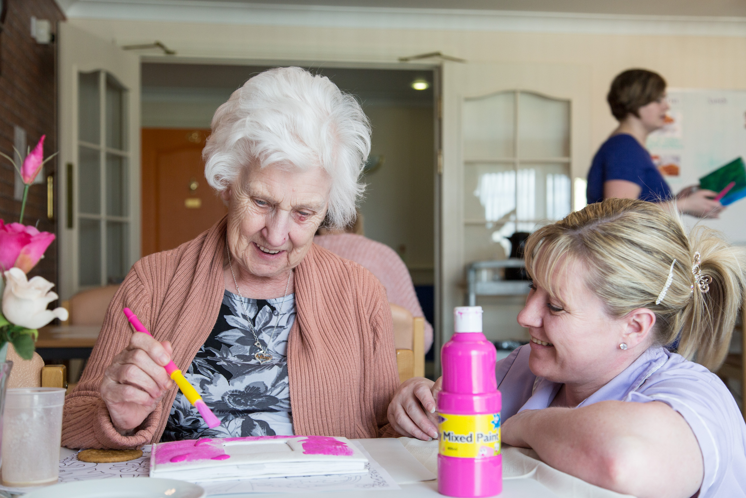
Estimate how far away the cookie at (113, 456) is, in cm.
91.8
